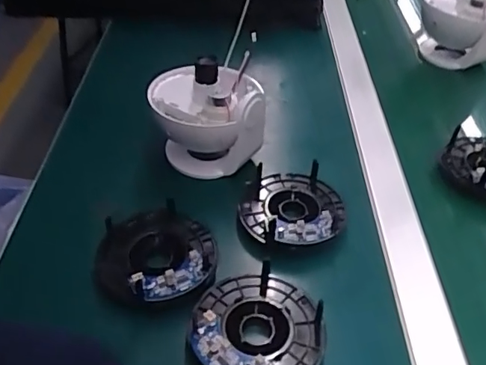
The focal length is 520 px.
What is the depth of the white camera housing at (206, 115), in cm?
55.6
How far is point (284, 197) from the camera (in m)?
0.484
